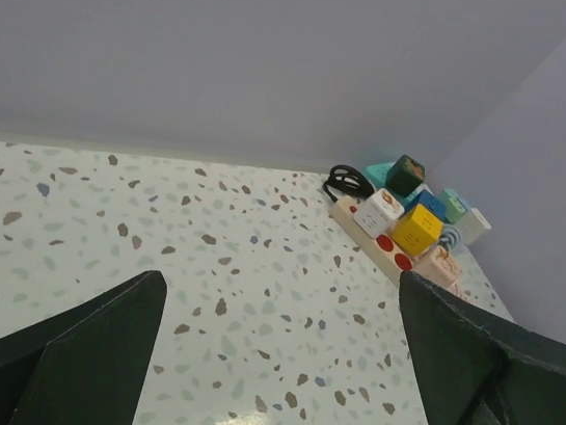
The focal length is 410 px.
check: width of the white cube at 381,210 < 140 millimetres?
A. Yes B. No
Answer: A. Yes
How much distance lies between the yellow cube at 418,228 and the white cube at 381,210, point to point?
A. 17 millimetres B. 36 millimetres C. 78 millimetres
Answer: C. 78 millimetres
